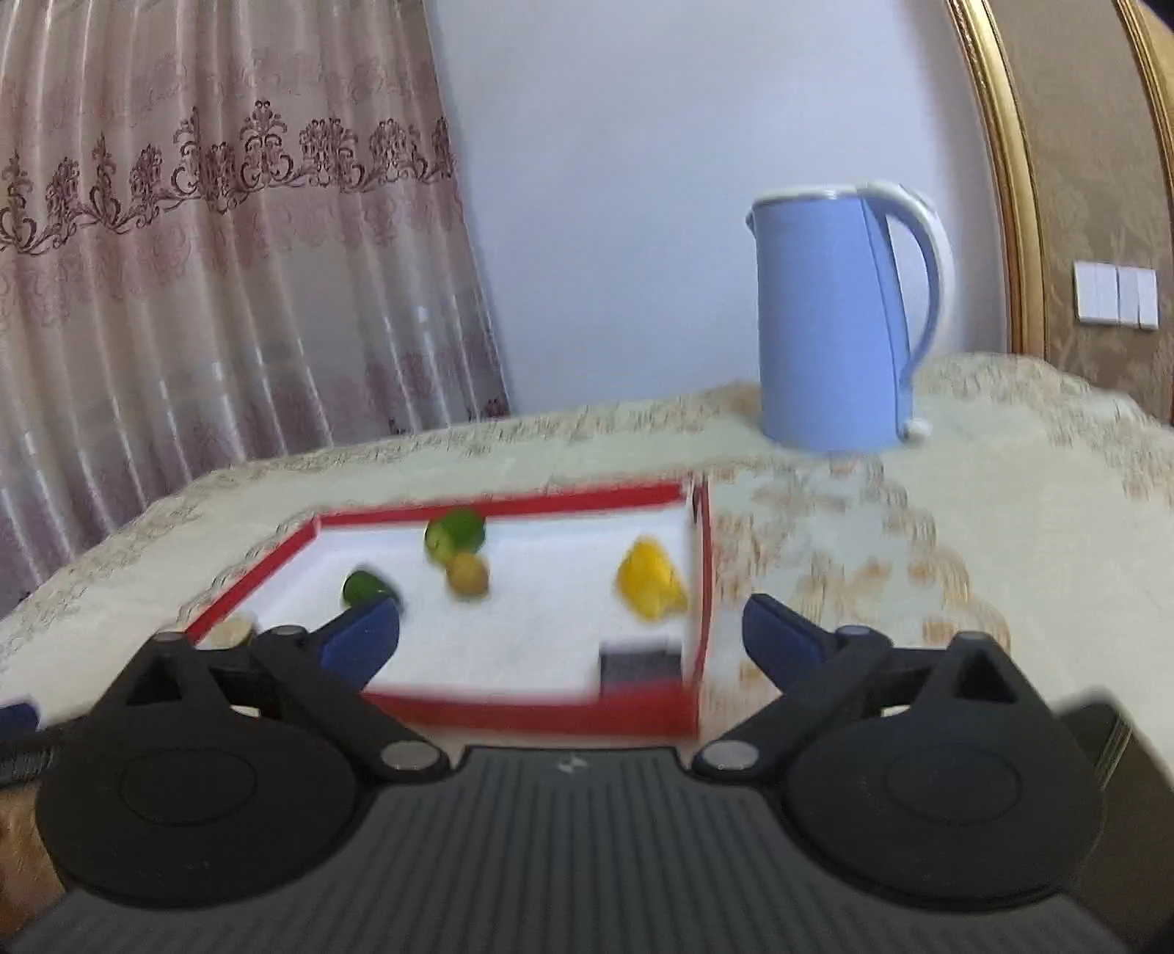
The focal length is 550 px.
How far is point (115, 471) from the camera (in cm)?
74.7
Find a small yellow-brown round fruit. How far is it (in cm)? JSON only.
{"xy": [467, 571], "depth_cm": 32.5}
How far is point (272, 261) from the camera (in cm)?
96.3
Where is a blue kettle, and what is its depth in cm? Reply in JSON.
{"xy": [837, 362], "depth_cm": 41.7}
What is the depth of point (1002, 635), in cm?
19.8
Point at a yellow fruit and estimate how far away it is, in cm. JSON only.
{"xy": [650, 584], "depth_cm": 27.7}
